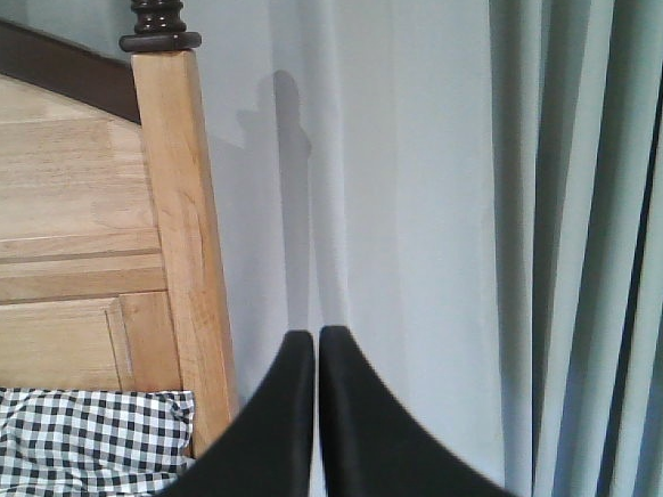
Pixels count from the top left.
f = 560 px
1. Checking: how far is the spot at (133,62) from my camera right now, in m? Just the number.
0.621
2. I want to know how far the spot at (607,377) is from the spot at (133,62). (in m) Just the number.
0.915
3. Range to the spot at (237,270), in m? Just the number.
0.853
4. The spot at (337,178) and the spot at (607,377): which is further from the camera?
spot at (607,377)
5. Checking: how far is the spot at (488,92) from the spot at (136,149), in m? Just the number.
0.465
